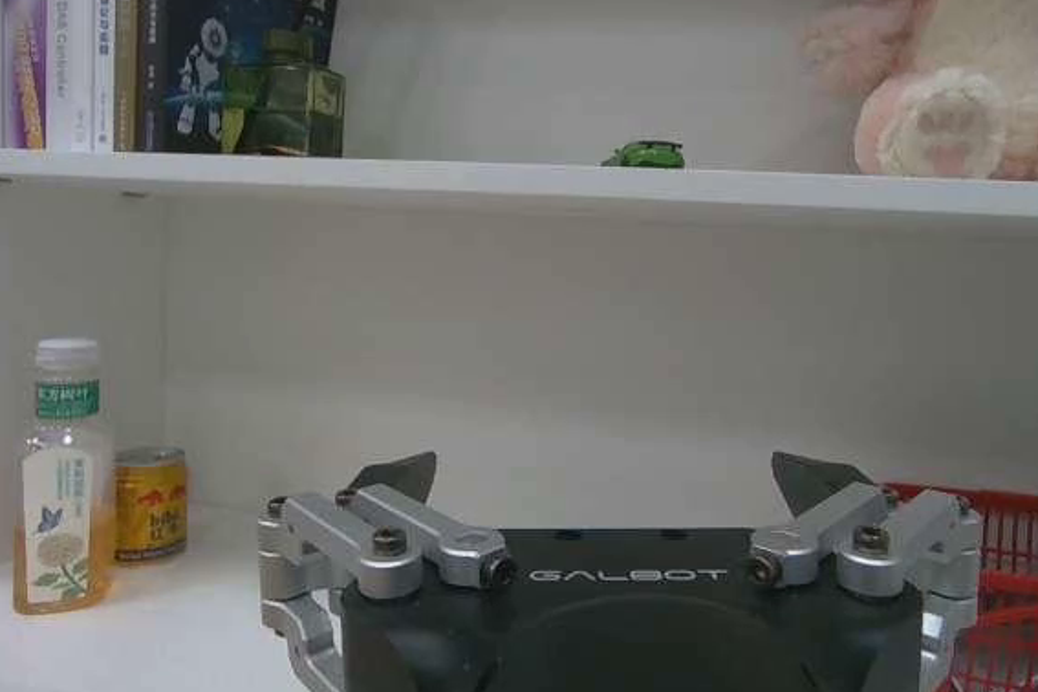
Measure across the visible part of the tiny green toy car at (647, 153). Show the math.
Physical size: about 4.6 cm
Edge pixels: (614, 152), (684, 155)
Apparent size = sqrt((684 - 614)^2 + (155 - 152)^2) = 70 px
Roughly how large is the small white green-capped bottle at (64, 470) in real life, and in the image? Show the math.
Physical size: about 20.5 cm
Edge pixels: (64, 339), (64, 612)
Apparent size = 612 - 339 = 273 px
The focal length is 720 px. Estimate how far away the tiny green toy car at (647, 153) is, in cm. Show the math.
Distance from the camera = focal length * physical size / apparent size = 720 * 4.6 / 70 = 47.3 cm
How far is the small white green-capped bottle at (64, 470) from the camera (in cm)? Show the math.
Distance from the camera = focal length * physical size / apparent size = 720 * 20.5 / 273 = 54.1 cm
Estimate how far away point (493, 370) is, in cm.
68.8
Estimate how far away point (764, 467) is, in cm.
63.8
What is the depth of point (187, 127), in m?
0.565
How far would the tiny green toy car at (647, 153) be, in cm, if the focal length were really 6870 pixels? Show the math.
Distance from the camera = focal length * physical size / apparent size = 6870 * 4.6 / 70 = 451.5 cm
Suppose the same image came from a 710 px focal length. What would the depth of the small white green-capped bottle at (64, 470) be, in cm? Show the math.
Distance from the camera = focal length * physical size / apparent size = 710 * 20.5 / 273 = 53.3 cm
